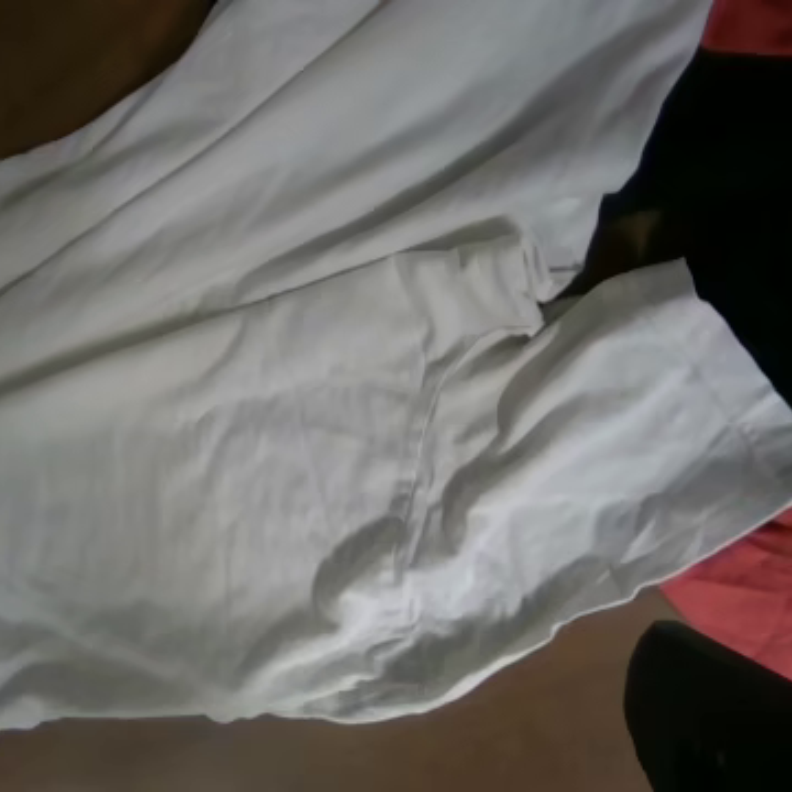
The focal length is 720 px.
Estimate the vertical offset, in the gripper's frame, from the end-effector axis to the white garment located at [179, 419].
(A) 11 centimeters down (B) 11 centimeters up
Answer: A
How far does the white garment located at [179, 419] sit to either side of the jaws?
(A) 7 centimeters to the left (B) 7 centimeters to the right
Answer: A
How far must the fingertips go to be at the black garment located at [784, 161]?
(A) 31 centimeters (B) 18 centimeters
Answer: A
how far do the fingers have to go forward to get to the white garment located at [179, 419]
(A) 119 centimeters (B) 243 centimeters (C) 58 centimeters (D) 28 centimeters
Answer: D
